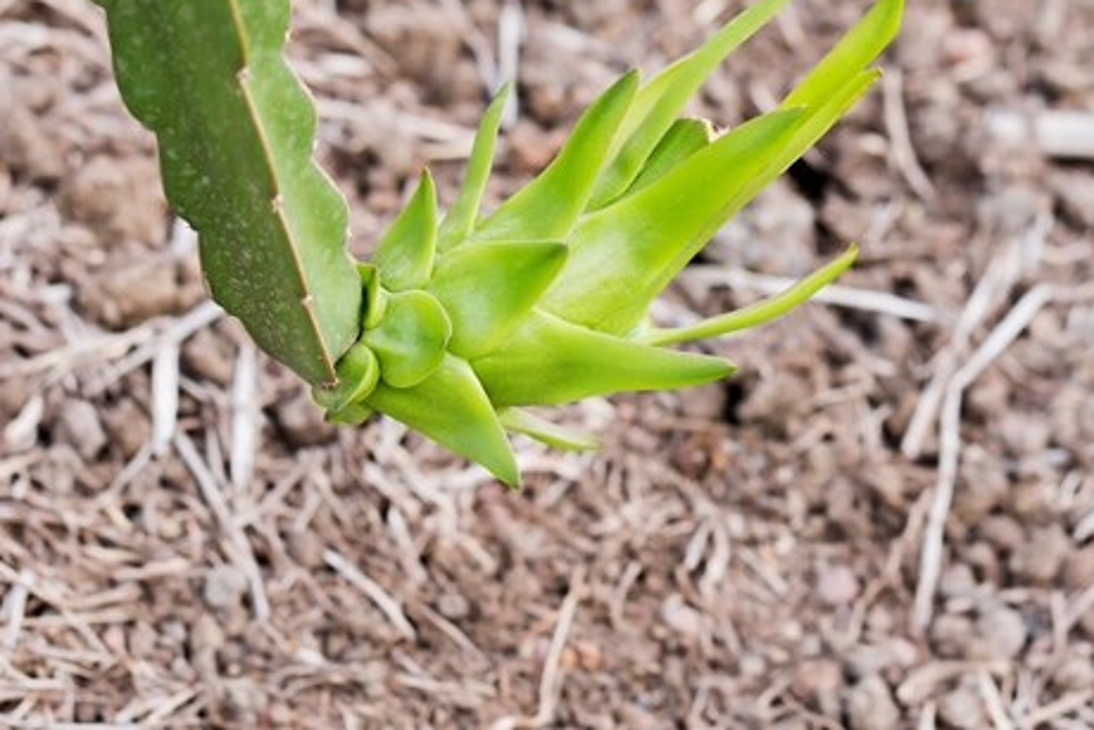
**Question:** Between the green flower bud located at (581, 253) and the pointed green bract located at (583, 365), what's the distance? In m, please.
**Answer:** My estimate is 0.020 meters.

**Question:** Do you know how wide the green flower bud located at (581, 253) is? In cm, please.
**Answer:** It measures about 5.9 centimeters.

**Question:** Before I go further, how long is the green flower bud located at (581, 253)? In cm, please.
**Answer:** I'd put the green flower bud located at (581, 253) at 12.0 centimeters.

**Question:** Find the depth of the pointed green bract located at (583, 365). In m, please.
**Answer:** Looks like 0.507 meters.

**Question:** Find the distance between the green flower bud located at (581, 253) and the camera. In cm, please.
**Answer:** Approximately 51.4 centimeters.

